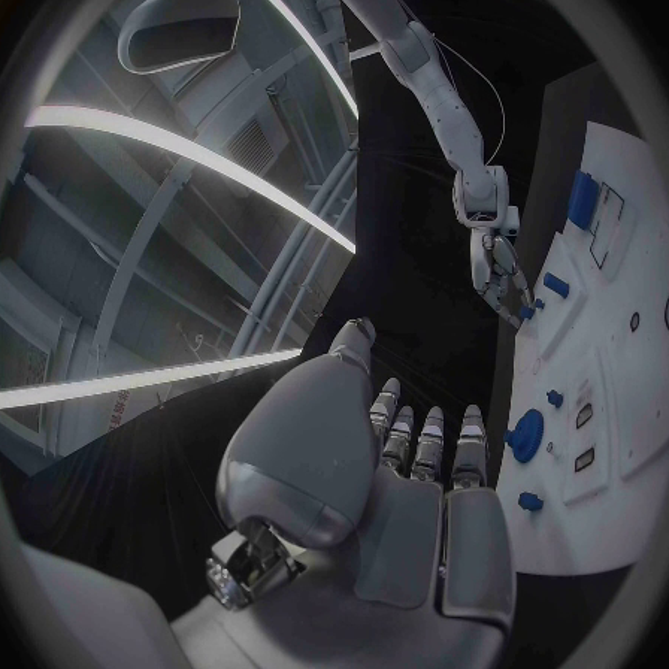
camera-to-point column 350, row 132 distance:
2.6 meters.
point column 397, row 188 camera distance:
1.1 meters.
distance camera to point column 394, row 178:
1.1 meters.
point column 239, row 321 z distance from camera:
2.5 meters.
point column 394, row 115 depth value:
0.8 meters.
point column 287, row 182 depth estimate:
2.5 meters.
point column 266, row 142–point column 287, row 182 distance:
0.5 meters.
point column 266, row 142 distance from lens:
2.0 meters.
